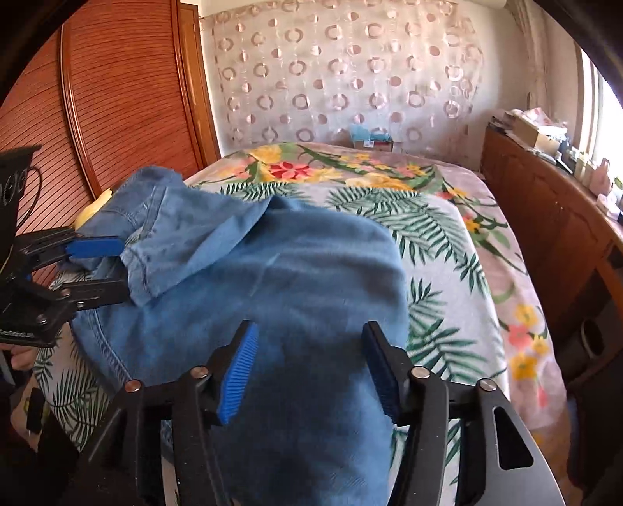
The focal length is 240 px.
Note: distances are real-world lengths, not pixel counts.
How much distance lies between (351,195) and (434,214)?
0.471ft

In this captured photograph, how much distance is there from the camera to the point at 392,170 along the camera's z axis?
113.3cm

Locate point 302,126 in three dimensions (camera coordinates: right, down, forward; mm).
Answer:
(-20, -1270, 1854)

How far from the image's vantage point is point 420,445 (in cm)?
4.9

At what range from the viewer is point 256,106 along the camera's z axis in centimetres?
180.2

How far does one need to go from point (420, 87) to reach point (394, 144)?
0.55 meters

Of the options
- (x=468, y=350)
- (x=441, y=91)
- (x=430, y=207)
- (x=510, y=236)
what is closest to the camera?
(x=468, y=350)

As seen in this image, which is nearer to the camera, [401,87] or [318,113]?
[401,87]

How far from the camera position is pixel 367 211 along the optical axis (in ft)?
1.18

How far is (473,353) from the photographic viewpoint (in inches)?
6.90

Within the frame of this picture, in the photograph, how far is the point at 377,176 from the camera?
107.2cm

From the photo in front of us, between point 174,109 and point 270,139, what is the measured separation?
1.16 m

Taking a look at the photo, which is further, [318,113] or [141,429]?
[318,113]

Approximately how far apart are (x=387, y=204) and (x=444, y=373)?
0.28m

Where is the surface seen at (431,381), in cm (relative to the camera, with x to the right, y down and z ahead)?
(4.4, 3.8, 7.3)

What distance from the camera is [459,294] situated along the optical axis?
8.83 inches

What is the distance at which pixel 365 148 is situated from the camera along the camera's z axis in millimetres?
1650
